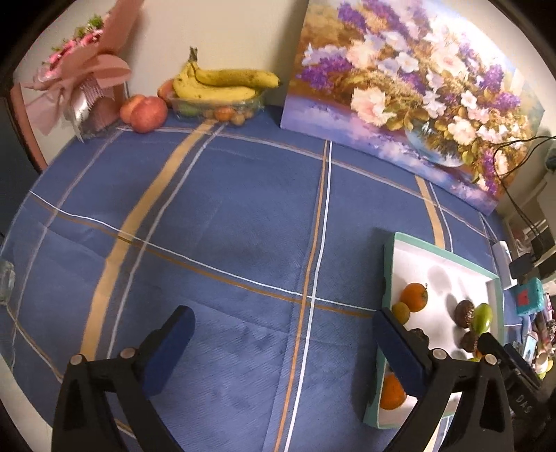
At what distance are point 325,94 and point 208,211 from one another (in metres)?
0.28

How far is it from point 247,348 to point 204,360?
0.04m

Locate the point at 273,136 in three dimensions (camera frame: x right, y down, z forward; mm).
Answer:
(-13, -188, 337)

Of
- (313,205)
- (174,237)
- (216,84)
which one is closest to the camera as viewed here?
(174,237)

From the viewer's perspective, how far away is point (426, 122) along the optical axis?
28.0 cm

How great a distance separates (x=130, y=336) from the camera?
16.3 cm

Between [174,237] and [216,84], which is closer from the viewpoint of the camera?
[174,237]

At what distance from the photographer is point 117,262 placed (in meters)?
0.19

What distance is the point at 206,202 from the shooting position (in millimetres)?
251

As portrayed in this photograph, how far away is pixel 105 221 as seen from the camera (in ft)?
0.70

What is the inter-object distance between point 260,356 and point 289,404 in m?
0.06

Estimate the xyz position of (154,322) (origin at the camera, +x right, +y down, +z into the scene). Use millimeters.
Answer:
(-127, 78, 176)

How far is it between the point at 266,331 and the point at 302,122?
0.34 m

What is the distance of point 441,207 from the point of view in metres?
0.33

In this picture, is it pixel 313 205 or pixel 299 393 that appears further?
pixel 313 205

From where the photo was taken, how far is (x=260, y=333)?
191 millimetres

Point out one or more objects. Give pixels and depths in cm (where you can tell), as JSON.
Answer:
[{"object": "pink bouquet", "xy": [87, 70]}, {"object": "tray", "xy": [389, 264], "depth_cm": 22.2}]

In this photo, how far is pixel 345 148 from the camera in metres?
0.35
